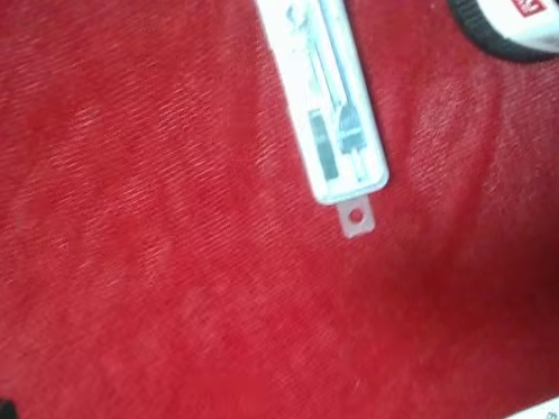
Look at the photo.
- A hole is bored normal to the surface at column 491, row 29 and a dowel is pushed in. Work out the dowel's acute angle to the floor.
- 2 degrees.
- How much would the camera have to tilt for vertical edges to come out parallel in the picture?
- 81 degrees.
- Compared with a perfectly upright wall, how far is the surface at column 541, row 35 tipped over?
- 0 degrees.
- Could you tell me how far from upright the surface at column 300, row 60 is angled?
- 78 degrees.
